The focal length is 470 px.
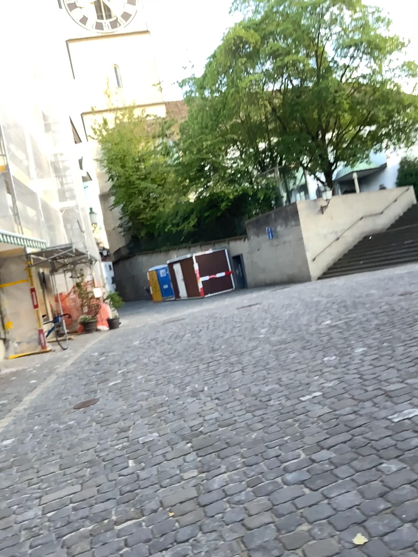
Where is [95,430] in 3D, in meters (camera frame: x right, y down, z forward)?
(-1.04, 1.48, 4.35)

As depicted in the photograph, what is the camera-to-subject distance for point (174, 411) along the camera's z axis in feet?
14.4

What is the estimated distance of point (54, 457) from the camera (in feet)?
12.9

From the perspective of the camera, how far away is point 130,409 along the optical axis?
4.79m

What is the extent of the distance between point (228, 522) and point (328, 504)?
1.66ft

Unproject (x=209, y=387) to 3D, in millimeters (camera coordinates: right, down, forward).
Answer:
(11, 1195, 4859)

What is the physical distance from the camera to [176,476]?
118 inches

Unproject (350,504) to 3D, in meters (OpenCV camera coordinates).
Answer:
(0.68, 1.11, 2.23)

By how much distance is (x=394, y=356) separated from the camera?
4262mm

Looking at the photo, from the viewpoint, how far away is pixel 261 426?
3488 millimetres

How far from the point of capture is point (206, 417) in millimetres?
3975

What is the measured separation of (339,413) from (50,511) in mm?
2049

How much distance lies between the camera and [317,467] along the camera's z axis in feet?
8.71

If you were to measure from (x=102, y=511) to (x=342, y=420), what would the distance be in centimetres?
166

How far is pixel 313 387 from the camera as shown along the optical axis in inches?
159
